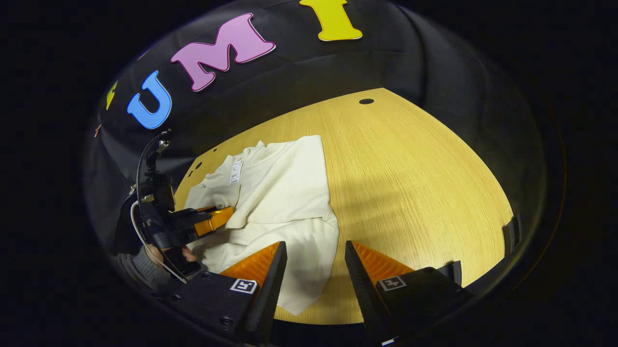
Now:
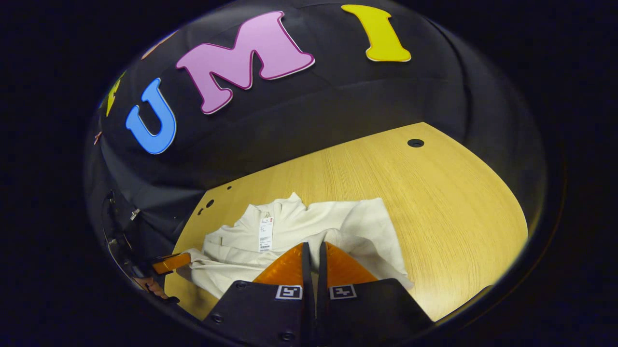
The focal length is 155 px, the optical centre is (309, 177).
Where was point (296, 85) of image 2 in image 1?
[263, 63]
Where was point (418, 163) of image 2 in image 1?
[362, 114]
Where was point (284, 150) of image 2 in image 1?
[258, 114]
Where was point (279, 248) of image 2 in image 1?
[243, 180]
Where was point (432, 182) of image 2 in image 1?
[367, 126]
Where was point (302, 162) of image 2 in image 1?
[272, 123]
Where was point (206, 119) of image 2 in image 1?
[195, 95]
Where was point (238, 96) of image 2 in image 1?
[219, 76]
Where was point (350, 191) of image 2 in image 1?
[301, 136]
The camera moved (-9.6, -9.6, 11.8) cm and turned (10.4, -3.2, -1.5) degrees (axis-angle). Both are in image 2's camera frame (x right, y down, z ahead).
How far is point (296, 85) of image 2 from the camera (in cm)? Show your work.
Same point in image 1: (263, 63)
Lens distortion: too large to triangulate
Depth ≈ 36.2 cm
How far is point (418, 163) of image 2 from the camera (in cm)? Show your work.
Same point in image 1: (362, 114)
Lens distortion: too large to triangulate
Depth ≈ 33.5 cm
